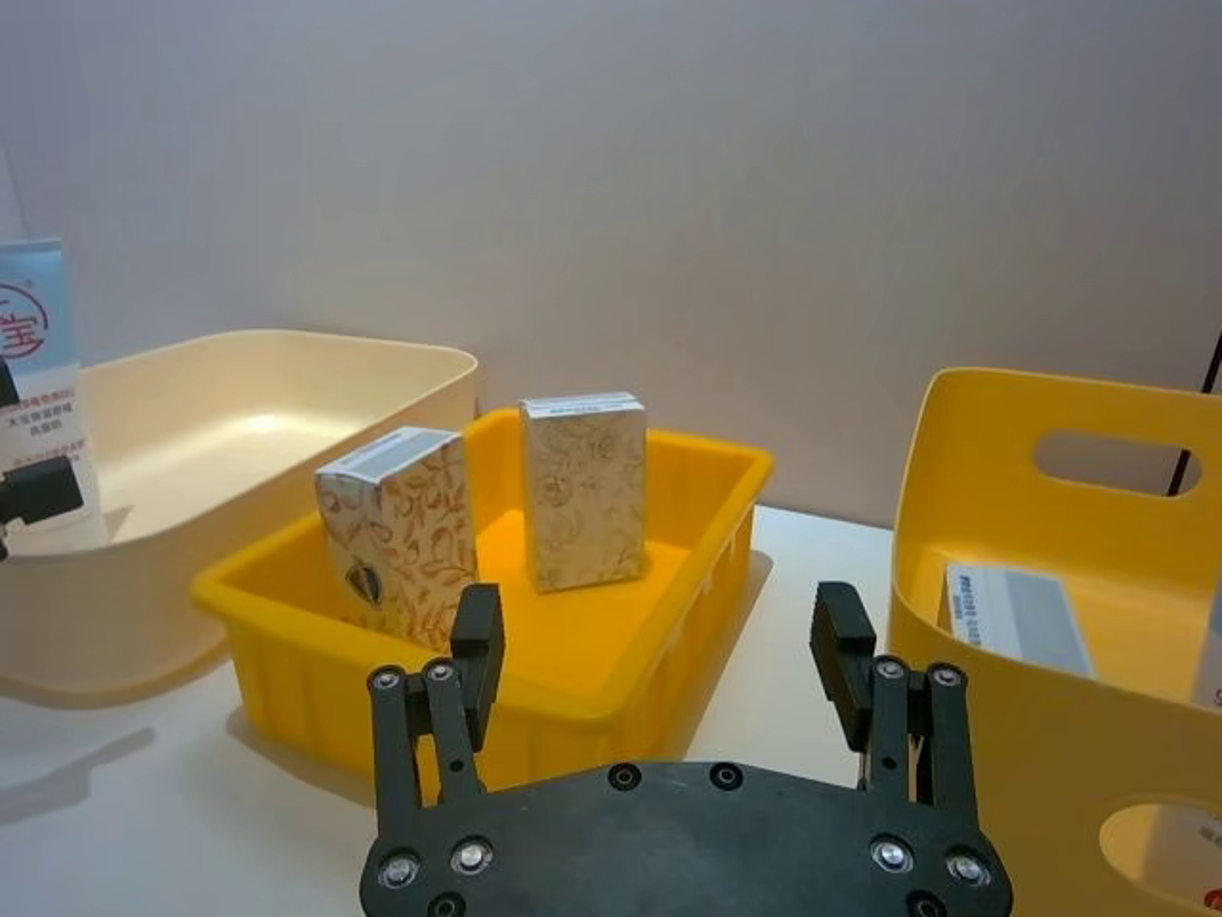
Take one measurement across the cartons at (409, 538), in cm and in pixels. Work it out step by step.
True size ≈ 6.5 cm
Endpoints: (329, 547), (472, 532)
Size in pixels = √((472 − 329)² + (547 − 532)²) = 144 px
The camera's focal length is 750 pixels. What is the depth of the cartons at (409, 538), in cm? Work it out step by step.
Distance = focal length × true size / size in pixels = 750 × 6.5 / 144 = 33.9 cm
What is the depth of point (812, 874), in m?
0.104
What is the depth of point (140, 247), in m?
0.688
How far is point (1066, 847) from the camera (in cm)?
19.2
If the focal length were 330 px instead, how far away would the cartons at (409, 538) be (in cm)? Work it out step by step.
Distance = focal length × true size / size in pixels = 330 × 6.5 / 144 = 14.9 cm
